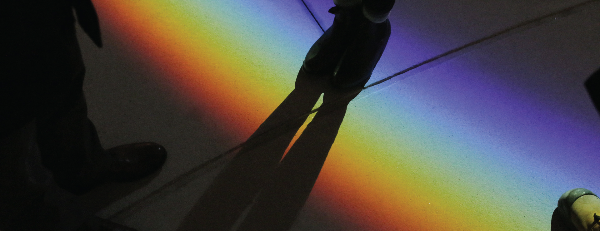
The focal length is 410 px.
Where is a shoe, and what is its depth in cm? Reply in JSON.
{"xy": [362, 55], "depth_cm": 105.9}
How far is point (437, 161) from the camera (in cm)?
104.6
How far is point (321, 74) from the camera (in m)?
1.15
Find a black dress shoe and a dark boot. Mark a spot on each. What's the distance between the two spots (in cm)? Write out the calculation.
Black dress shoe: pixel (332, 41), depth ≈ 108.7 cm
Dark boot: pixel (89, 154), depth ≈ 75.5 cm
Offset across the image ≈ 55.0 cm
Depth offset = 108.7 − 75.5 = 33.2 cm
Straight-line distance = √(offset across the image² + depth offset²) = √(55.0² + 33.2²) = 64.2 cm
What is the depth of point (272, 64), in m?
1.18
